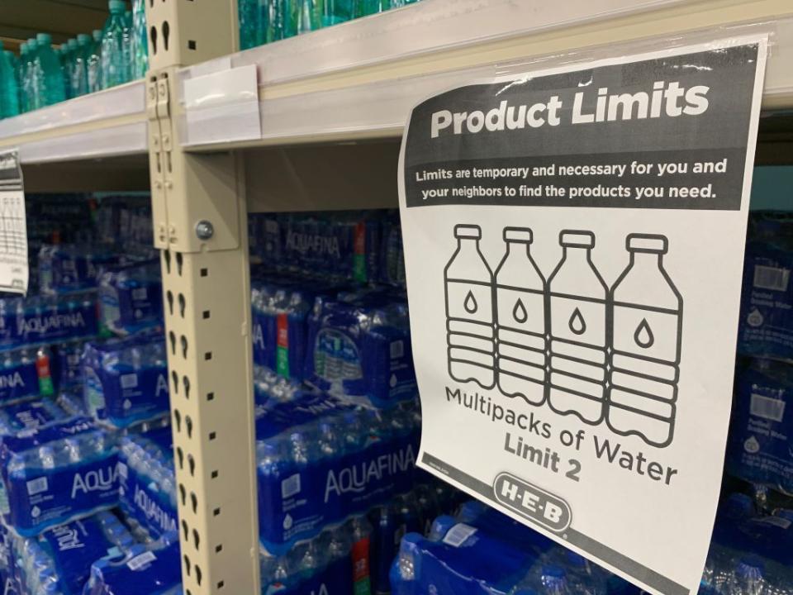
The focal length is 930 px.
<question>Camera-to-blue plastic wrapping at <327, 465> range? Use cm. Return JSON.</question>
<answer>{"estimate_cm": 189.1}</answer>
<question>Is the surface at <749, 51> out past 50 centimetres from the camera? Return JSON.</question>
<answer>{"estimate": true}</answer>
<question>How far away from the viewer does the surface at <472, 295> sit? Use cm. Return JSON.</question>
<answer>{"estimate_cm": 104.4}</answer>
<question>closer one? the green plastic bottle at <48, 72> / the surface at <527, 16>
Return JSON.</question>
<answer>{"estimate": "surface at <527, 16>"}</answer>
